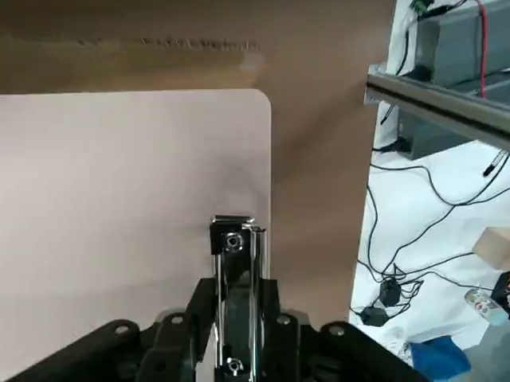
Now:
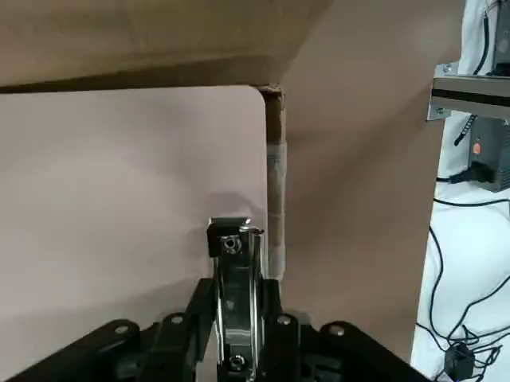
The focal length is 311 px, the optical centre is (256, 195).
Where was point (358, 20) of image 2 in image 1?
[311, 30]
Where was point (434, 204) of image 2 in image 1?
[371, 168]
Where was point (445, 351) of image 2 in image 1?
[379, 283]
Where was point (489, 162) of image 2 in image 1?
[408, 137]
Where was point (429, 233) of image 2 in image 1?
[367, 190]
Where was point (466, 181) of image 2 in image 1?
[392, 151]
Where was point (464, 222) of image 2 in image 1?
[394, 183]
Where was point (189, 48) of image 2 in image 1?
[189, 48]
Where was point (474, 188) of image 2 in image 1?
[398, 156]
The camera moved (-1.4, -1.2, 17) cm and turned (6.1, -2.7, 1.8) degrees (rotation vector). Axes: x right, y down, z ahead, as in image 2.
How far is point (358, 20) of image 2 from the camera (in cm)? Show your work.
Match in image 1: (311, 30)
Lens distortion: small
Without the rotation = (311, 30) rotated by (-6.1, 2.7, -1.8) degrees = (319, 67)
Disparity in y = 67 - 20 = 47 px
Pixels from centre = 67 - 195 = -128 px
Depth = (focal length * move down - pixels from centre * move ahead) / disparity = (311 * (-1.2) - (-128) * 17) / 47 = (-373.2 - (-2176)) / 47 = 1802.8 / 47 = 38.4 cm
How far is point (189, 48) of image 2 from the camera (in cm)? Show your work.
Match in image 1: (189, 48)
Lens distortion: small
Without the rotation = (189, 48) rotated by (-6.1, 2.7, -1.8) degrees = (203, 90)
Disparity in y = 90 - 48 = 42 px
Pixels from centre = 90 - 195 = -105 px
Depth = (focal length * move down - pixels from centre * move ahead) / disparity = (311 * (-1.2) - (-105) * 17) / 42 = (-373.2 - (-1785)) / 42 = 1411.8 / 42 = 33.6 cm
